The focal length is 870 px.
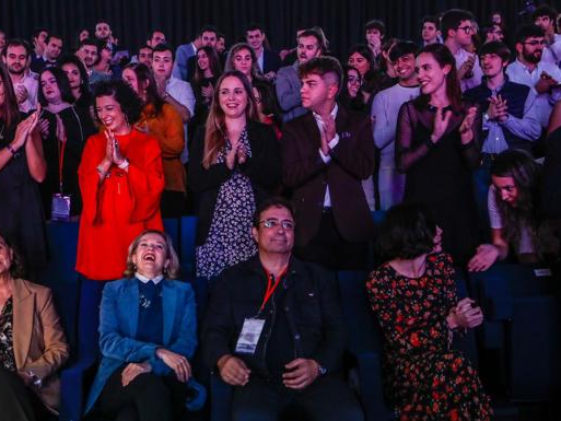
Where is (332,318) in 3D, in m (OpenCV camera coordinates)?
(0.21, 0.43, 3.45)

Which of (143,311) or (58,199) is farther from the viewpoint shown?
(58,199)

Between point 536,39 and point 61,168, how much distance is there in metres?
3.38

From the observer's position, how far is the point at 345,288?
369 cm

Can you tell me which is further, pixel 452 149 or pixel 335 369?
pixel 452 149

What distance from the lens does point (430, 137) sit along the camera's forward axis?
13.1ft

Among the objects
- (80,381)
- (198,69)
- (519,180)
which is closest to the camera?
(80,381)

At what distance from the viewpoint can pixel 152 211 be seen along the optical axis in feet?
13.1

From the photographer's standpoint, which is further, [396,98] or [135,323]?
[396,98]

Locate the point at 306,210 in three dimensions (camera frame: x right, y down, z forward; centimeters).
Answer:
(12, 0, 385)

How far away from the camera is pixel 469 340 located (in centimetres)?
361

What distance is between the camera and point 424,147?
3963mm

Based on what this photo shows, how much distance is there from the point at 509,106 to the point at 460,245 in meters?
1.54

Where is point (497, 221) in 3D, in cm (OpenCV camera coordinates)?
(98, 5, 398)

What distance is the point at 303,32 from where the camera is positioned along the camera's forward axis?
5540mm

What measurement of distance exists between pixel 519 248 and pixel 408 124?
0.76m

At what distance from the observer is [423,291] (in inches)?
138

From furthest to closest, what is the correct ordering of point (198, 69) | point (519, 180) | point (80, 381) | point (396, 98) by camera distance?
point (198, 69) → point (396, 98) → point (519, 180) → point (80, 381)

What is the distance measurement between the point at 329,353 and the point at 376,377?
198 mm

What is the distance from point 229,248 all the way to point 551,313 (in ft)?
4.58

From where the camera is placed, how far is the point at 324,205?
3.88 meters

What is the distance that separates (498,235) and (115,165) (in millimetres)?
1758

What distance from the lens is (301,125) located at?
3995 millimetres
